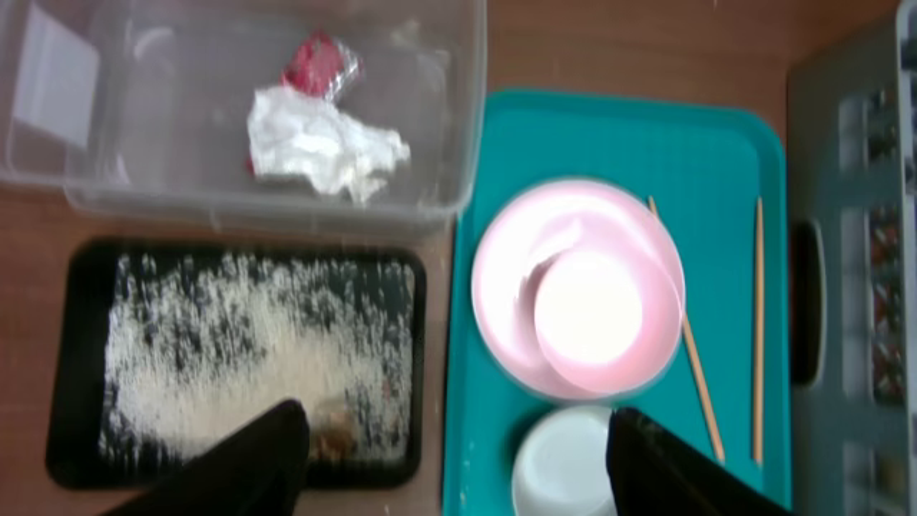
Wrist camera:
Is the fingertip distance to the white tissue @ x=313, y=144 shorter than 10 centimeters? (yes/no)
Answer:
no
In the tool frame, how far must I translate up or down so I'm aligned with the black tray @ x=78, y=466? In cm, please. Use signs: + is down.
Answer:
23.5
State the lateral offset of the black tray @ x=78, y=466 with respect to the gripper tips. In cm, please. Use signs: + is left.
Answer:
30.1
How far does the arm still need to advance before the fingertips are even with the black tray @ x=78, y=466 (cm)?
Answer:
18.2
